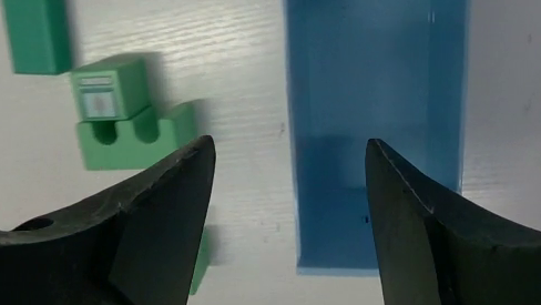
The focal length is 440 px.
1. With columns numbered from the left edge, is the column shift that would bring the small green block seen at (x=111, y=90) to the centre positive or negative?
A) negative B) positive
B
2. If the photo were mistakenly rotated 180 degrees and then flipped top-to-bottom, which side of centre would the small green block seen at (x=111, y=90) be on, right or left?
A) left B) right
B
